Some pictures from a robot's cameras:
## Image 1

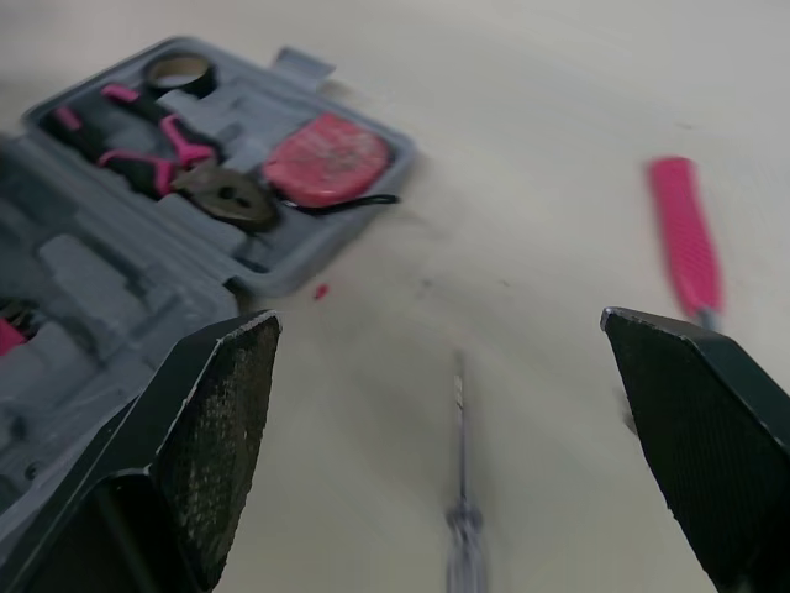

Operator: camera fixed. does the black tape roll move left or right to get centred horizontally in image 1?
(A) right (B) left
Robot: A
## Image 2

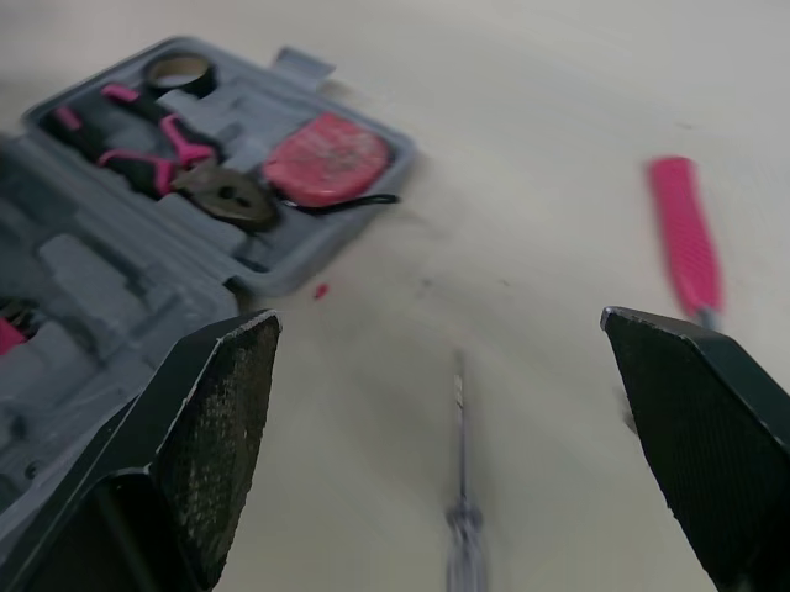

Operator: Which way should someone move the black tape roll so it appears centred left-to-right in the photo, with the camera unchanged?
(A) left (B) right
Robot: B
